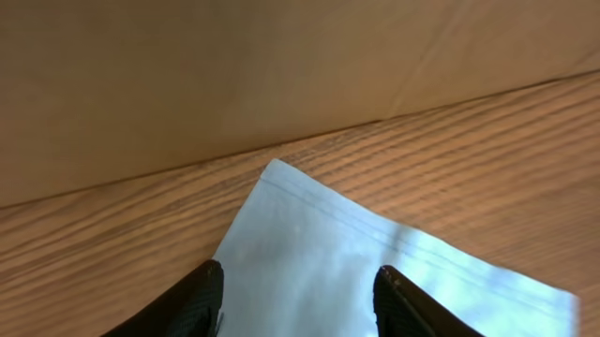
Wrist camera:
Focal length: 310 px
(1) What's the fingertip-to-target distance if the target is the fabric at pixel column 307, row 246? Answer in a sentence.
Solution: Measured from the fingertips, the fabric is 8.5 cm away.
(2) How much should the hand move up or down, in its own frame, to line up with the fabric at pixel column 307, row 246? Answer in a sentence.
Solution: For the arm to point straight at the fabric at pixel column 307, row 246, its up/down shift in the gripper frame is 4.8 cm down.
